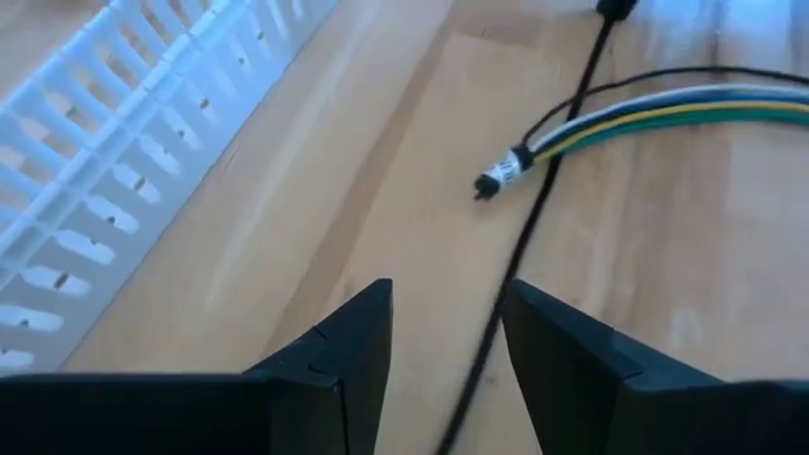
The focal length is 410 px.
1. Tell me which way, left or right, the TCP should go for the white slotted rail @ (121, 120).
left
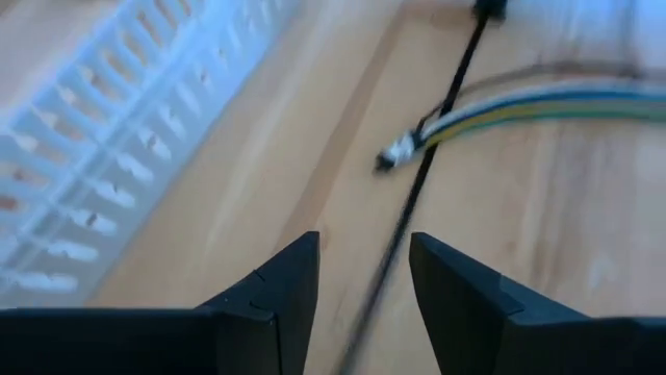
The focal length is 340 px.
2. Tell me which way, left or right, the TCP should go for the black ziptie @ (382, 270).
right
